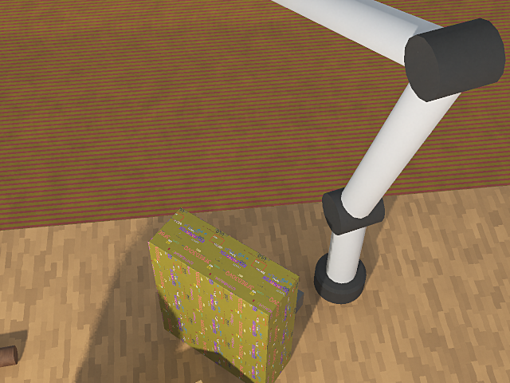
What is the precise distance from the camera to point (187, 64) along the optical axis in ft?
8.44

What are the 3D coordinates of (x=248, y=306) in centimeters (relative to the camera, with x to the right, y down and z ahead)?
(-0.7, 12.2, 77.5)

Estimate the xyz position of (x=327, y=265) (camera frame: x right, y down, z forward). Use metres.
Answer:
(0.099, 0.101, 0.993)

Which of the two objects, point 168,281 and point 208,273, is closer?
point 208,273

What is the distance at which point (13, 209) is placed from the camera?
2169 millimetres

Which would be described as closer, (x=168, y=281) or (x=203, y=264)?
(x=203, y=264)

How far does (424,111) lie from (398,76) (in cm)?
198.3

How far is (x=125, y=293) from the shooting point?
1.02 meters

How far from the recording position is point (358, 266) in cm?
100.8

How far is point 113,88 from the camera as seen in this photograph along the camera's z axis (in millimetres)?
2491

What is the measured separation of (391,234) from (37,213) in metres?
1.37

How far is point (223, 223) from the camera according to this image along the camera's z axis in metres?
1.09

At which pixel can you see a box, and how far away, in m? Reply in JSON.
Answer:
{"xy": [224, 298], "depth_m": 0.798}

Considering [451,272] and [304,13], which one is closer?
[304,13]

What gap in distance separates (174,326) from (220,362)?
76mm

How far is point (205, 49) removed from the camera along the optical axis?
2620 mm

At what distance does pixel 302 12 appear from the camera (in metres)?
0.77

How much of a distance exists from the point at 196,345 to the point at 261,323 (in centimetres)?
19.6
